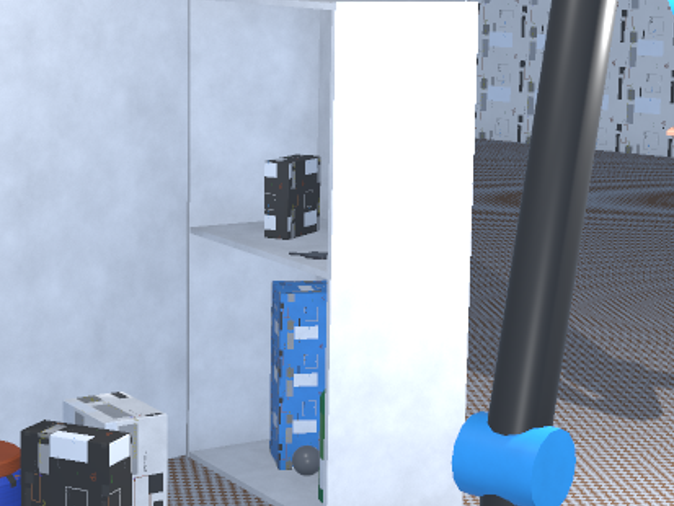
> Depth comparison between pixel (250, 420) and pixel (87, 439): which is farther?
pixel (250, 420)
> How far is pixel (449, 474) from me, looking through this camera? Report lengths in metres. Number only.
1.82
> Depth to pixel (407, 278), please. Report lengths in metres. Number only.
1.75
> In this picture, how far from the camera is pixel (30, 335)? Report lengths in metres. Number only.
1.81
